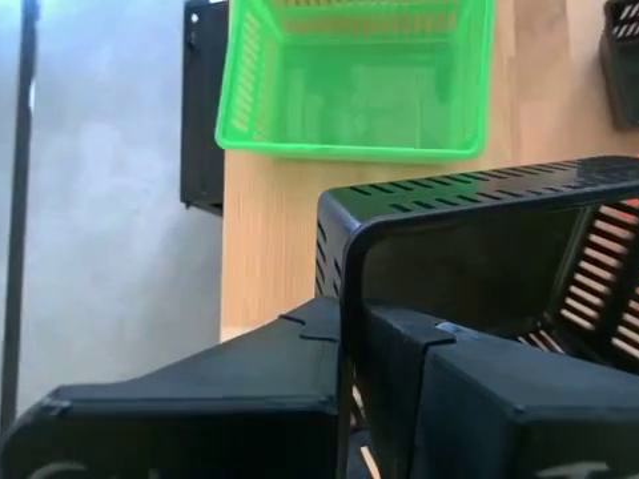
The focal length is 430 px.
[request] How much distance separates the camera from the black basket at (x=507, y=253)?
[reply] 18.5 cm, roughly.
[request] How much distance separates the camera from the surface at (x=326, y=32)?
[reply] 31.4 cm, roughly.
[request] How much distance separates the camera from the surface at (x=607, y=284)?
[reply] 18.0 cm, roughly.
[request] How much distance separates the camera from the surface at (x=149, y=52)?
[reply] 159.9 cm, roughly.
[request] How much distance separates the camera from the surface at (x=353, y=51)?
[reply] 31.3 cm, roughly.
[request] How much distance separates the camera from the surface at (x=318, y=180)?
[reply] 30.8 cm, roughly.
